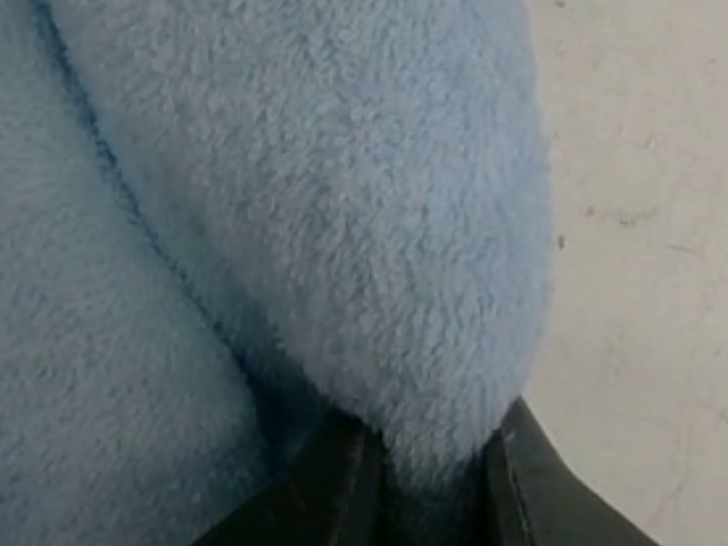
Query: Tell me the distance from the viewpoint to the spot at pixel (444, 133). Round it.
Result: Somewhere near 13 cm.
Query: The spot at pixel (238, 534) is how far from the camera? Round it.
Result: 9 cm, roughly.
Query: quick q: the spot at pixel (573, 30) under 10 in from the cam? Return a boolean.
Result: True
